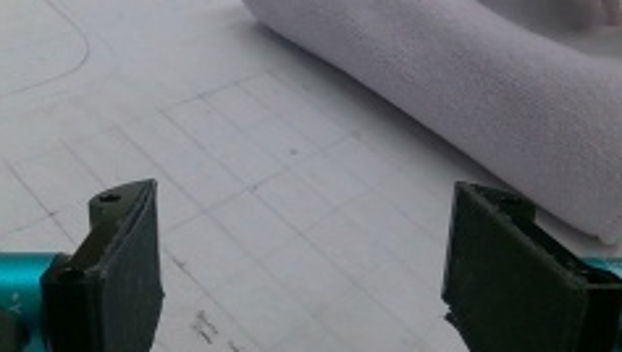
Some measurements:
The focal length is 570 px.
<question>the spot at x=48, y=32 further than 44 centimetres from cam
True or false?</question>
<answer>false</answer>
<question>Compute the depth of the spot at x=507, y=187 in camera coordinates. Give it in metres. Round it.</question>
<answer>0.23 metres</answer>
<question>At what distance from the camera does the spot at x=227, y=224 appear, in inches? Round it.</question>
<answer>7 inches</answer>
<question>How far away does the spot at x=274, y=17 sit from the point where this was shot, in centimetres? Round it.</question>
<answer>25 centimetres</answer>
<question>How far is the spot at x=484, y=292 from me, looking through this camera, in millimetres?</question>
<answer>95 millimetres</answer>
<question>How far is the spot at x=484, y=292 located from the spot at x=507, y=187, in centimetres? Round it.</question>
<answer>15 centimetres</answer>
